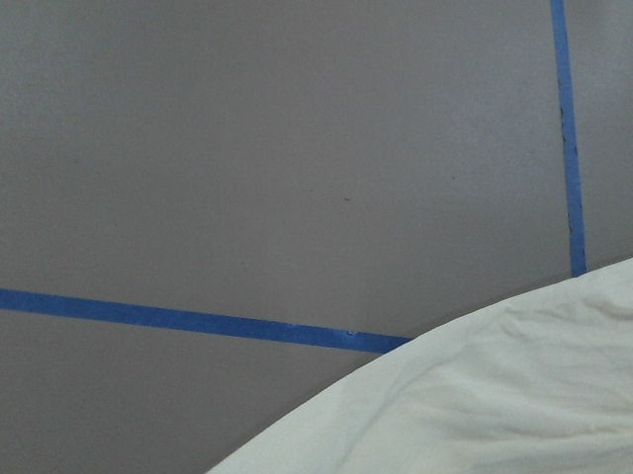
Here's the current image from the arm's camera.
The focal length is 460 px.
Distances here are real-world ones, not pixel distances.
straight-line distance the point at <334, 376> to the point at <219, 459>: 2.6 in
the point at <72, 280> to the point at <361, 337> straight line: 5.9 in
range to the point at <559, 67>: 12.5 in
the point at <221, 397> depth estimate: 8.8 in
estimated depth of the point at <334, 376>: 9.2 in
